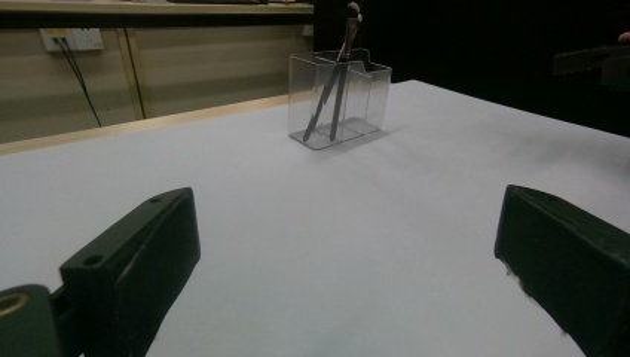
Is it the organizer near (338, 95) or the spot at (131, 115) that's closer to the camera?
organizer near (338, 95)
Work out how far the spot at (442, 293) is from the organizer near (338, 95). Answer in inches. Leave out the unit.
9.3
How far is the spot at (253, 241) located from the spot at (39, 57), in inches? Leave out the unit.
51.7
How far away from the viewer does the spot at (158, 36) sit, in inches? Leave out the unit.
51.7
quick check: the spot at (51, 49) or the spot at (253, 241) closer to cam?
spot at (253, 241)
